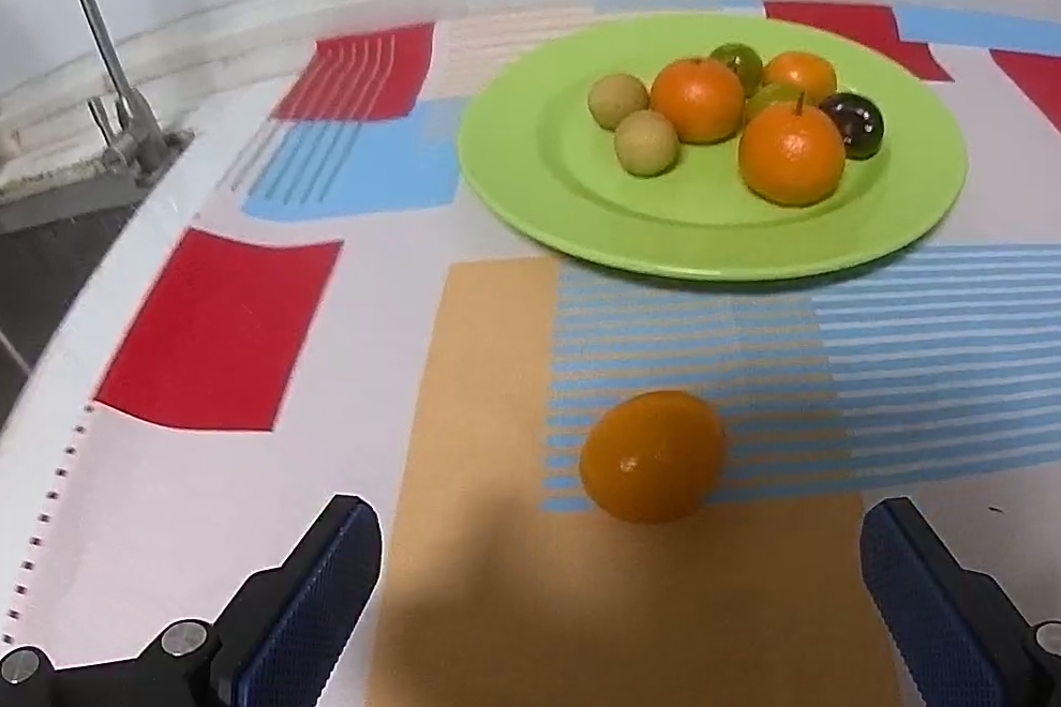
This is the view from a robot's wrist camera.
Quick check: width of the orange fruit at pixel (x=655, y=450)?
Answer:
Around 1.4 inches
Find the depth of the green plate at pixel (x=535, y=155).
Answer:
Around 10.4 inches
